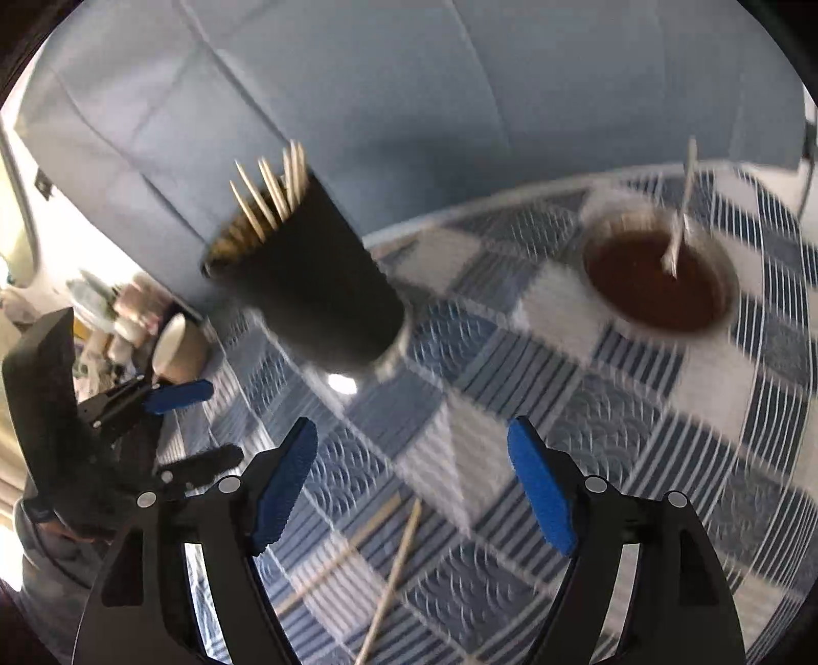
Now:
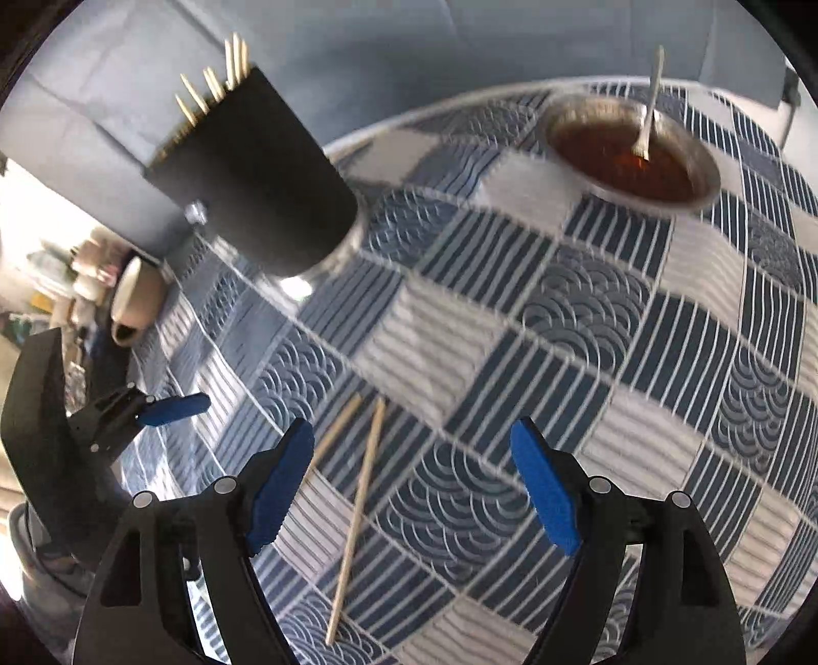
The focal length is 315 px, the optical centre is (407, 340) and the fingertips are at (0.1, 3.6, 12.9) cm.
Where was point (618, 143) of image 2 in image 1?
[649, 261]
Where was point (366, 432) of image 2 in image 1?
[403, 526]
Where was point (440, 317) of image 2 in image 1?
[475, 434]
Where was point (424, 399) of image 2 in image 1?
[455, 503]
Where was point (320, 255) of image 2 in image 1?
[368, 357]
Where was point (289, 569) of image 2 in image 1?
[319, 627]
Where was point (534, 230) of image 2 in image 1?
[564, 354]
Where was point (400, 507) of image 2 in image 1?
[427, 587]
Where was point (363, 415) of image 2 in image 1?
[401, 511]
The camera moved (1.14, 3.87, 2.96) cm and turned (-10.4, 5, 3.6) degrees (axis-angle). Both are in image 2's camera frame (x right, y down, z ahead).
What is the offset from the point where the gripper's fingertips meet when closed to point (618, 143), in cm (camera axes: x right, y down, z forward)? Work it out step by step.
Match in image 1: (649, 261)
Lens distortion: too large to triangulate
Depth ~ 17.4 cm
Right of the camera ~ 17.2 cm
Down from the camera ~ -16.0 cm
Offset = (right, down, depth) - fingertips = (17.2, -16.0, 17.4) - (0.1, 3.6, 12.9) = (17.1, -19.6, 4.5) cm
If I closed now, would that point be between the fingertips? no
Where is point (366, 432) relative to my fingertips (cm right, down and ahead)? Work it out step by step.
Match in image 1: (403, 526)
Lens distortion: too large to triangulate
Depth ~ 19.0 cm
Right of the camera ~ -2.5 cm
Down from the camera ~ 5.8 cm
Offset = (right, down, depth) - fingertips = (-2.5, 5.8, 19.0) - (0.1, 3.6, 12.9) = (-2.6, 2.2, 6.1) cm
If I closed now, would that point be between the fingertips? no
